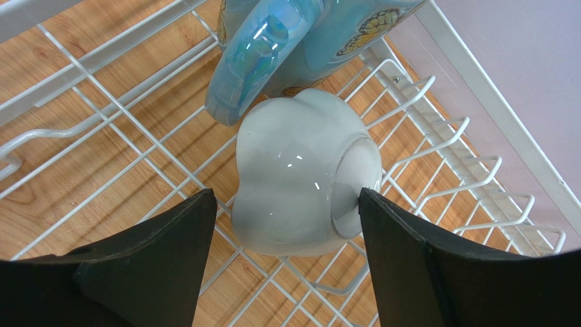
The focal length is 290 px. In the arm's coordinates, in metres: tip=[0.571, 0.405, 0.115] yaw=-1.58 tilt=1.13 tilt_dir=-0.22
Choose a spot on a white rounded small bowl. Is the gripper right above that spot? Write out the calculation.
White rounded small bowl: at (300, 180)
Where the gripper would land: (285, 196)
Offset right in the image ≈ -0.002 m
Offset up in the image ≈ 0.005 m
Image right, in the arm's axes = (cos(yaw), sin(yaw)) = (cos(-1.58), sin(-1.58)) = (-0.009, -1.000)
Image up, in the arm's axes = (-sin(yaw), cos(yaw)) = (1.000, -0.009)
Move = offset right × image right + offset up × image up = -0.002 × (-0.009, -1.000) + 0.005 × (1.000, -0.009) = (0.005, 0.002) m
Target = tip + move = (0.571, 0.405) + (0.005, 0.002) = (0.576, 0.407) m
Distance to move = √(0.005² + 0.002²) = 0.005 m
Lined up (within 0.02 m)? 0.005 < 0.02, so yes
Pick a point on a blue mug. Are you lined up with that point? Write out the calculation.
Blue mug: at (287, 41)
Where the gripper would land: (285, 196)
Offset right in the image ≈ -0.022 m
Offset up in the image ≈ 0.049 m
Image right, in the arm's axes = (cos(yaw), sin(yaw)) = (cos(-1.58), sin(-1.58)) = (-0.009, -1.000)
Image up, in the arm's axes = (-sin(yaw), cos(yaw)) = (1.000, -0.009)
Move = offset right × image right + offset up × image up = -0.022 × (-0.009, -1.000) + 0.049 × (1.000, -0.009) = (0.049, 0.022) m
Target = tip + move = (0.571, 0.405) + (0.049, 0.022) = (0.620, 0.427) m
Distance to move = √(0.049² + 0.022²) = 0.054 m
Lined up (within 0.02 m)? 0.054 ≥ 0.02, so no
